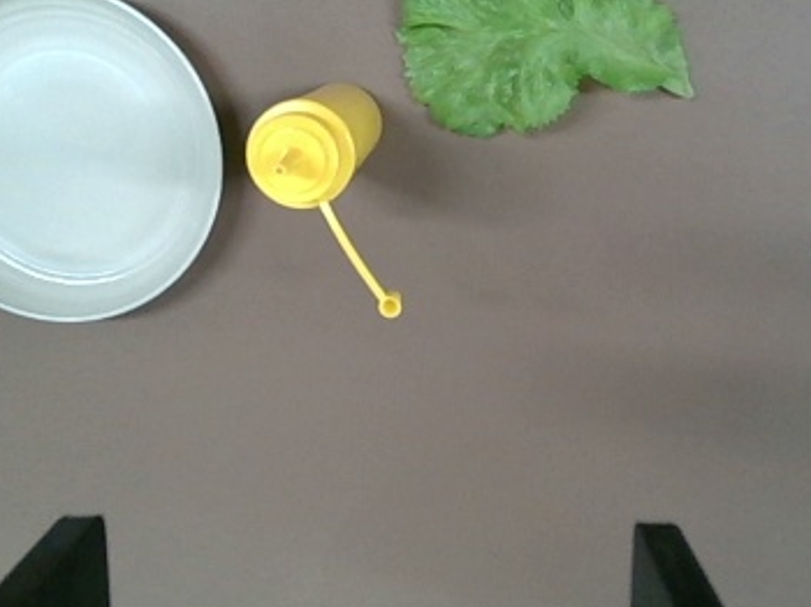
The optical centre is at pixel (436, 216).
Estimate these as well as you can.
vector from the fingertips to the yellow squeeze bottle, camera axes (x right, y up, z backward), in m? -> (-0.042, 0.091, -0.212)
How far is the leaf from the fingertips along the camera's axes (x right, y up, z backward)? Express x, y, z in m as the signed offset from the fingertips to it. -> (0.052, 0.168, -0.332)
